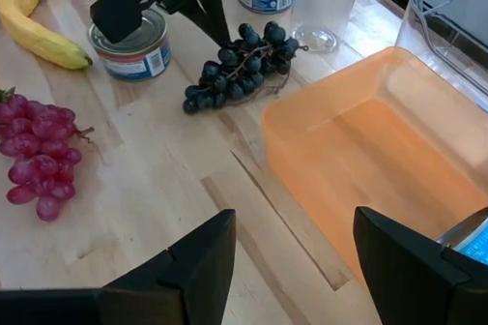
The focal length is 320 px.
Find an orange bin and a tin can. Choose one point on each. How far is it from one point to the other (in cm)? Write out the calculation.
Orange bin: at (384, 143), depth ≈ 34.9 cm
Tin can: at (136, 57), depth ≈ 34.3 cm
Difference in the image plane ≈ 28.8 cm
Depth difference = 34.9 - 34.3 = 0.6 cm
Distance = sqrt(difference in the image plane^2 + depth difference^2) = sqrt(28.8^2 + 0.6^2) = 28.8 cm
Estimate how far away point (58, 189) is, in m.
0.271
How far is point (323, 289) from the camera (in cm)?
26.6
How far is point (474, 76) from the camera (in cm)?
41.6
